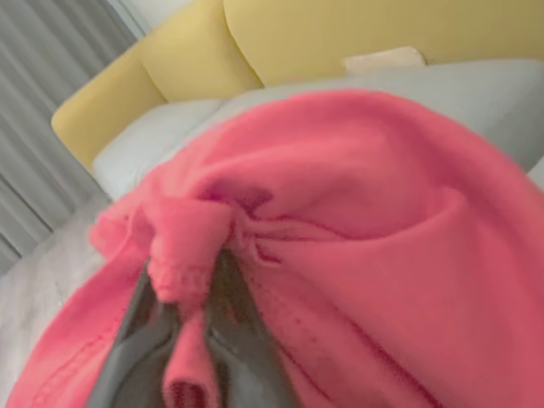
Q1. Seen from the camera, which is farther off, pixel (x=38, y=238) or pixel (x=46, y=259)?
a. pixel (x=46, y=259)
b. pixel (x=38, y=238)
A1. b. pixel (x=38, y=238)

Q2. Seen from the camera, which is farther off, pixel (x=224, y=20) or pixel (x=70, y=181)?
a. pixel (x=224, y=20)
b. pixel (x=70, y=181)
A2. b. pixel (x=70, y=181)

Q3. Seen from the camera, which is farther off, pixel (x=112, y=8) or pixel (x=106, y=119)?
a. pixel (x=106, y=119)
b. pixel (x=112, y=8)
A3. b. pixel (x=112, y=8)

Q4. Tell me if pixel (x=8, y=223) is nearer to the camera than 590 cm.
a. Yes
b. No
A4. a. Yes

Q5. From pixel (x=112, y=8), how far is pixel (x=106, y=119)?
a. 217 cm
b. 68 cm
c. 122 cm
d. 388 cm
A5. c. 122 cm

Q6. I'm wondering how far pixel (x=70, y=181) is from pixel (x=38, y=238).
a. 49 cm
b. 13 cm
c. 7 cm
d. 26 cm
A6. a. 49 cm

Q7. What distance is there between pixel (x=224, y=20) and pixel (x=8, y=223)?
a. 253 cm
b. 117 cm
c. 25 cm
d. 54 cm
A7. a. 253 cm

